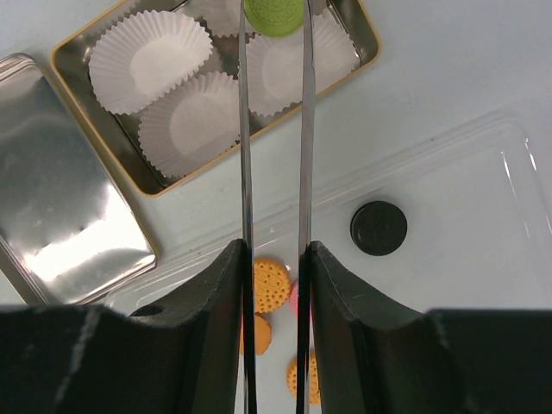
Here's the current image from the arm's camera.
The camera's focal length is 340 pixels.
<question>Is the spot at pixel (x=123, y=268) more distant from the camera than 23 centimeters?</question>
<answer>yes</answer>
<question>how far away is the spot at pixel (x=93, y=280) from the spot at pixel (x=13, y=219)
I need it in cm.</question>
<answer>roughly 8.2 centimeters</answer>
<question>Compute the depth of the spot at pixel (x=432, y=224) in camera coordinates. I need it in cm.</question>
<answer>Somewhere near 29.2 centimeters.</answer>
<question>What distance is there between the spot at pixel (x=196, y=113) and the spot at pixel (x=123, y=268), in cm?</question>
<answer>Roughly 14.6 centimeters in a straight line.</answer>
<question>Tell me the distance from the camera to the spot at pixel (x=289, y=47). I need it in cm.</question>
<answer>Depth: 24.2 centimeters.</answer>
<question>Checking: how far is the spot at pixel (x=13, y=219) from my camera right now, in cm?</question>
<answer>It's roughly 27.9 centimeters from the lens.</answer>
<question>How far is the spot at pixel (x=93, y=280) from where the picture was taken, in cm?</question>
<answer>Maybe 29.0 centimeters.</answer>
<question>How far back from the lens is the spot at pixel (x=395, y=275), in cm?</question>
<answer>The spot at pixel (x=395, y=275) sits about 29.9 centimeters away.</answer>
